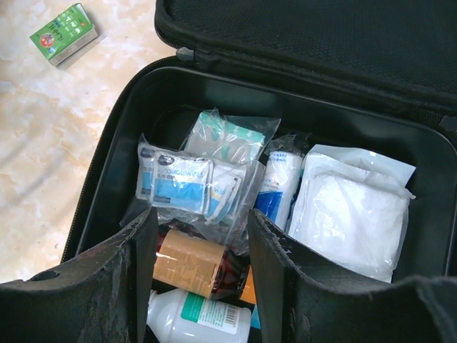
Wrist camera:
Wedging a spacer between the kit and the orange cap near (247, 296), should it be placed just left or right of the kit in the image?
left
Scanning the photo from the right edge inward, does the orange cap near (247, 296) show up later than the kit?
yes
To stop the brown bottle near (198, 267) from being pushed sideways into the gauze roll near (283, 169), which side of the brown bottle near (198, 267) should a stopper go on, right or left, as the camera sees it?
right
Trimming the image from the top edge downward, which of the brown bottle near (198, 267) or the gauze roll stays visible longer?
the brown bottle
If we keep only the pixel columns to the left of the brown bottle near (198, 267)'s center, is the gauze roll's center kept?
no
